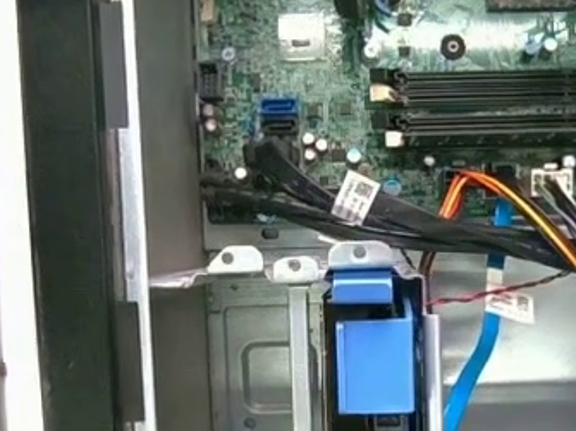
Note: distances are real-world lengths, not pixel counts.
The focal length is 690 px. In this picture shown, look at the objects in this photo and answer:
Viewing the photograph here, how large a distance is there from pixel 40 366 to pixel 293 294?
67 millimetres

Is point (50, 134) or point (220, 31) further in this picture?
point (220, 31)

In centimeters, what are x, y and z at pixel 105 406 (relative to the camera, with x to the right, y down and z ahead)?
(-4.6, 4.9, 17.7)

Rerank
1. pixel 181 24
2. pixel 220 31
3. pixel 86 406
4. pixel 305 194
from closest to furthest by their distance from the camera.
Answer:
pixel 86 406
pixel 305 194
pixel 181 24
pixel 220 31

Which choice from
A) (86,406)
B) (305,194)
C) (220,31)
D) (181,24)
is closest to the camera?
(86,406)

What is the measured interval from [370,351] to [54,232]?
0.285ft

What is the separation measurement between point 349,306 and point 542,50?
7.71 inches

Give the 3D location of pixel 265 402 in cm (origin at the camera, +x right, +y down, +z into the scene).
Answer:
(-1.1, 9.4, 34.0)

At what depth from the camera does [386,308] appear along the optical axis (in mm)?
190

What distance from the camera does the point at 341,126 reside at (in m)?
0.33

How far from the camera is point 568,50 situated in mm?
318

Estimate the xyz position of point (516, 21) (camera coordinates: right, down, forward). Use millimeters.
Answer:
(108, -92, 321)

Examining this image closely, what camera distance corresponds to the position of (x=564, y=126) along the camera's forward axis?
0.31 m

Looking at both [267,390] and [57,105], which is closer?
[57,105]

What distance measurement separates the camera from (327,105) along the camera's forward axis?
33.1cm

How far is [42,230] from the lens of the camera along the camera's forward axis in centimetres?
18.0

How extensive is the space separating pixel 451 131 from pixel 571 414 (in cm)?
15.8

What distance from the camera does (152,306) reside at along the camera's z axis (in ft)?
0.61

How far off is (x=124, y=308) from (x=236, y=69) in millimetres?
181

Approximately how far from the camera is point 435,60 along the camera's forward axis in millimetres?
326

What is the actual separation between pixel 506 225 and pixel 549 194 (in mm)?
30

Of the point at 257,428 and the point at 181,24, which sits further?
the point at 257,428

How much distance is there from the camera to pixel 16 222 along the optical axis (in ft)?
0.61
